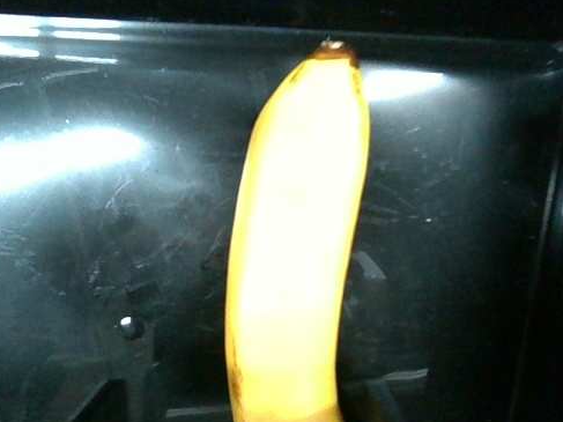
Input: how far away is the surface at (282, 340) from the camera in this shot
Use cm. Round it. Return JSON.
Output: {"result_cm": 12}
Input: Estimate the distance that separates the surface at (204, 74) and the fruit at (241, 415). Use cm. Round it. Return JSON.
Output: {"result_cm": 11}
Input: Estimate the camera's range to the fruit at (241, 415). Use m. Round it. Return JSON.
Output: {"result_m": 0.13}
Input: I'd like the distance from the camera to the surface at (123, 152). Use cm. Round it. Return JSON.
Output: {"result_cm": 15}
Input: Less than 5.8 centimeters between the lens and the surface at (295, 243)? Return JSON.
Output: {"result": false}
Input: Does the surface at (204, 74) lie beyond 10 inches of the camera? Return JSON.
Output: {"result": false}
